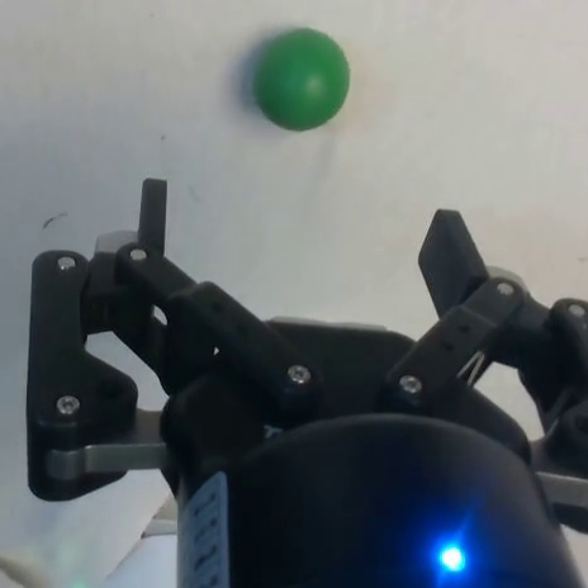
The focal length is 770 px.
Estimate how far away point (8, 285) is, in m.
0.45
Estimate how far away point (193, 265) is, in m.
0.44
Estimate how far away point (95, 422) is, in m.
0.14
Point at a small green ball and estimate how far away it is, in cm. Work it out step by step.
Location: (300, 77)
Endpoints: (261, 60), (344, 101)
Size in pixels = sqrt((344 - 261)^2 + (101 - 60)^2) = 93 px
Physical size ≈ 4.1 cm
Depth = focal length * physical size / size in pixels = 770 * 4.1 / 93 = 33.9 cm
